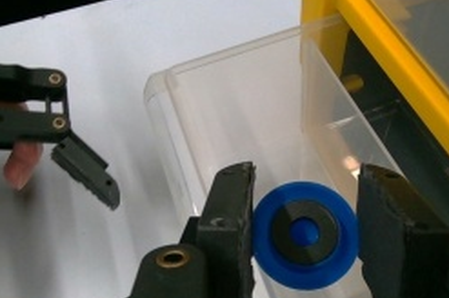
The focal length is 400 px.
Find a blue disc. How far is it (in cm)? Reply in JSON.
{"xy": [313, 275], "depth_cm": 8.4}
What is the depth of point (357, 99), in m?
0.260
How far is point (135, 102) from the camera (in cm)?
30.1
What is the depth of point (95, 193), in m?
0.197
